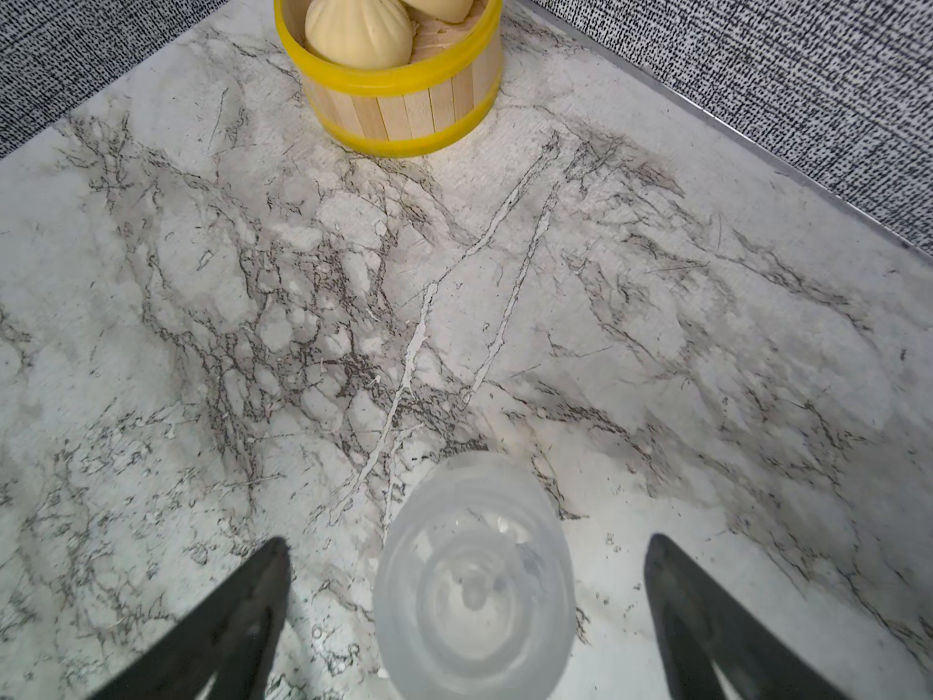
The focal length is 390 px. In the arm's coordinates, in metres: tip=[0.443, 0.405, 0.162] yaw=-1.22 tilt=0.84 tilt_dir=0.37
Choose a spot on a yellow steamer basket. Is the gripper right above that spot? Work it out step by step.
Yellow steamer basket: at (407, 110)
Where the gripper would land: (476, 529)
Error right in the picture ≈ -0.047 m
Error up in the picture ≈ 0.250 m
Picture right, in the arm's axes = (cos(yaw), sin(yaw)) = (cos(-1.22), sin(-1.22)) = (0.344, -0.939)
Picture up, in the arm's axes = (-sin(yaw), cos(yaw)) = (0.939, 0.344)
Move = error right * picture right + error up * picture up = -0.047 * (0.344, -0.939) + 0.250 * (0.939, 0.344) = (0.219, 0.130) m
New position = tip + move = (0.443, 0.405) + (0.219, 0.130) = (0.662, 0.535) m
Distance to move = sqrt(0.219^2 + 0.130^2) = 0.255 m
Lined up (within 0.02 m)? 0.255 >= 0.02, so no
